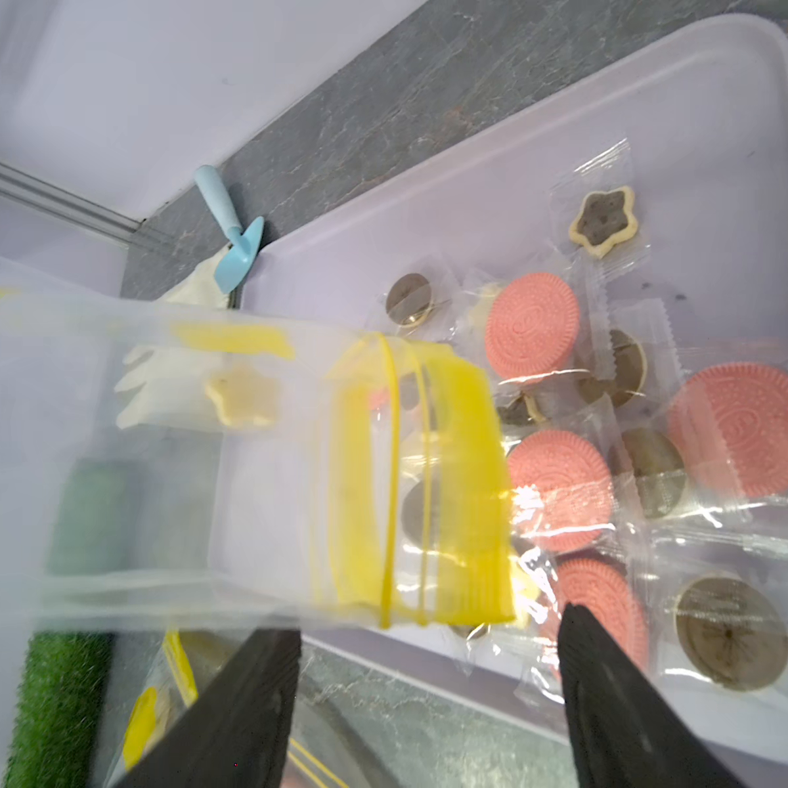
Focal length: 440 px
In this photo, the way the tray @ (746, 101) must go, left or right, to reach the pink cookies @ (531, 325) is left.
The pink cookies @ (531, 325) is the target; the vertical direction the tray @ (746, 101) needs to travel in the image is down.
